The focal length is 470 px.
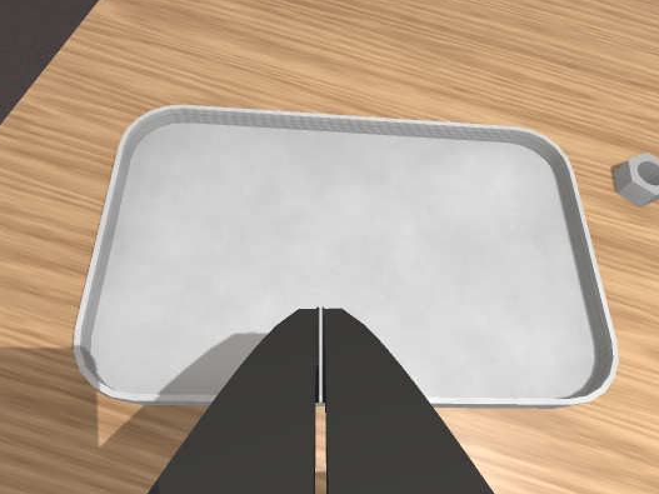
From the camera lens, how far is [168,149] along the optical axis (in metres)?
0.257

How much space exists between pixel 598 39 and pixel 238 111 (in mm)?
261

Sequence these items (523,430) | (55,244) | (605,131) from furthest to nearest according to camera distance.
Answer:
(605,131) > (55,244) > (523,430)

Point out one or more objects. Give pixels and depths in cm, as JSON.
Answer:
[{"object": "tray", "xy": [354, 236], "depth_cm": 24.3}, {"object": "nut", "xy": [649, 173], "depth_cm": 27.3}]

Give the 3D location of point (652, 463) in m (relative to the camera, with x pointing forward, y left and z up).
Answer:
(0.208, -0.147, -0.098)

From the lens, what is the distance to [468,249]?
9.64 inches

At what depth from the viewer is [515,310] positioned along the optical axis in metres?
0.232

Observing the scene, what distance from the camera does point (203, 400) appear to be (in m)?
0.192

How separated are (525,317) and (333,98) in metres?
0.167

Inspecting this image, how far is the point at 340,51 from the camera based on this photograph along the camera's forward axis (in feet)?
0.995

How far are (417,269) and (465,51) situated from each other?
167 millimetres

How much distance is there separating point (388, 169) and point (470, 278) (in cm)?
7.6

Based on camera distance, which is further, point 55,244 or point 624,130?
point 624,130

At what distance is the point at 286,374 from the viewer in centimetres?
11.5

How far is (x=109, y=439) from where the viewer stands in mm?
196

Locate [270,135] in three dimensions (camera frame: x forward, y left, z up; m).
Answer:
(0.266, 0.033, 0.063)

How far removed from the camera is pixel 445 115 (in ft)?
0.943
